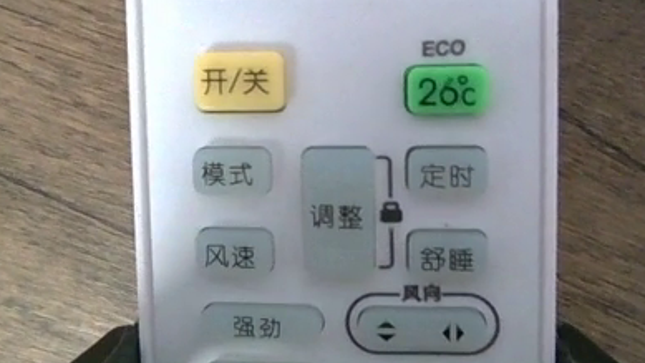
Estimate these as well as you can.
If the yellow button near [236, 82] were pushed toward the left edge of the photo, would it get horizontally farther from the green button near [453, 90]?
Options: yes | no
yes
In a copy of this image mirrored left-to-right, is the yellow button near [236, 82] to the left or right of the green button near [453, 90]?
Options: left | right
right
